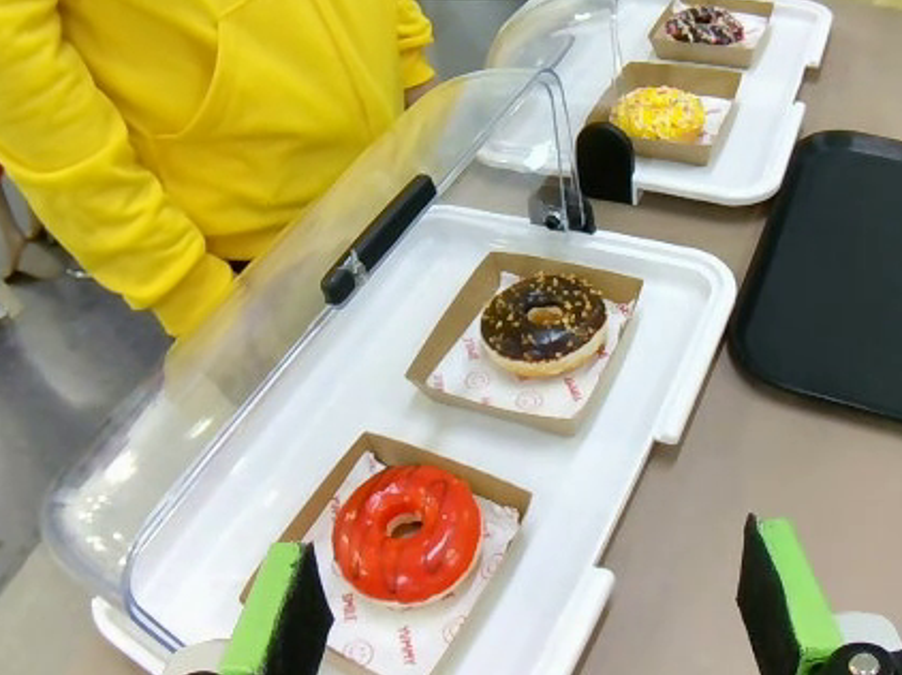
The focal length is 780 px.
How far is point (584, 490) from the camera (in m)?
0.484
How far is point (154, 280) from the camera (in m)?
0.602
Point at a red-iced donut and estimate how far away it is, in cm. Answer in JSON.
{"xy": [409, 532], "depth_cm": 45.7}
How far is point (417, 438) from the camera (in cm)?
54.1
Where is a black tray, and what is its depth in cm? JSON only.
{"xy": [896, 297], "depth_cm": 55.2}
